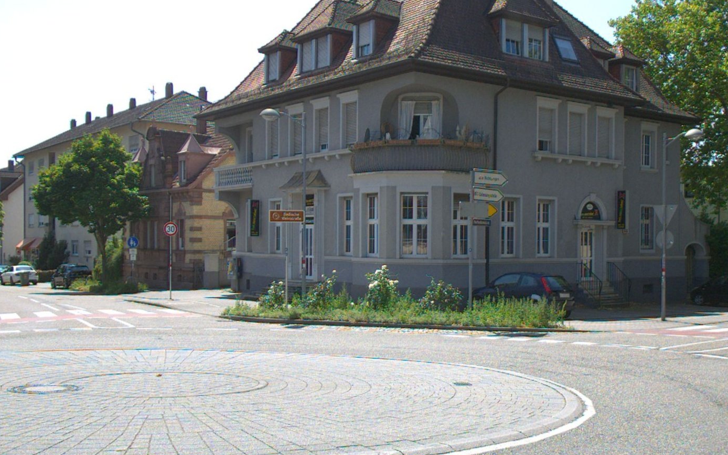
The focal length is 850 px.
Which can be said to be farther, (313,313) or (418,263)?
(418,263)

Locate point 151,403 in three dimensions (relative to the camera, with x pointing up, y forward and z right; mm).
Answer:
(-1717, 8779, -2169)

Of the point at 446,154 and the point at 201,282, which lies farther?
the point at 201,282

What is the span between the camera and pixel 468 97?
30947 mm

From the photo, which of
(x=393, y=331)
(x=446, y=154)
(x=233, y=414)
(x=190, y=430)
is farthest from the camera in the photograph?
(x=446, y=154)

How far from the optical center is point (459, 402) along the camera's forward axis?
892 centimetres

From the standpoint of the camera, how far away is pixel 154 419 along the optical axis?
25.2 ft

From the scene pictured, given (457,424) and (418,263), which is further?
(418,263)

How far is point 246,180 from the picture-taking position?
40274 mm

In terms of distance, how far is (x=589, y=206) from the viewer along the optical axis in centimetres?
3506

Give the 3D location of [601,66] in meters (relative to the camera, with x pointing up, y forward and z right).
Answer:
(6.57, 35.93, 10.16)

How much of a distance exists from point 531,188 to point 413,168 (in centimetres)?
587

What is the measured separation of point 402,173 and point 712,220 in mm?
21940

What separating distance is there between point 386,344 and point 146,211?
120 ft

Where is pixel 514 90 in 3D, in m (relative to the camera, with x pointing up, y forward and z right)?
(5.04, 32.42, 5.78)

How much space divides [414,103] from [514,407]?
23.6 meters

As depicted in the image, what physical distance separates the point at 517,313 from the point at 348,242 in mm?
12982

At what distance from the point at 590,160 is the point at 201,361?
25.1 meters

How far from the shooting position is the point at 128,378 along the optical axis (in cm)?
1075

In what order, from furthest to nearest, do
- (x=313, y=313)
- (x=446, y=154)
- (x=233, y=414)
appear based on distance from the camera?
(x=446, y=154)
(x=313, y=313)
(x=233, y=414)

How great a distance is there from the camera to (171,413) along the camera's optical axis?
815cm

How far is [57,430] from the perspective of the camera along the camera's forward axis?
719 centimetres

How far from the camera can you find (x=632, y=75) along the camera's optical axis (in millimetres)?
41095
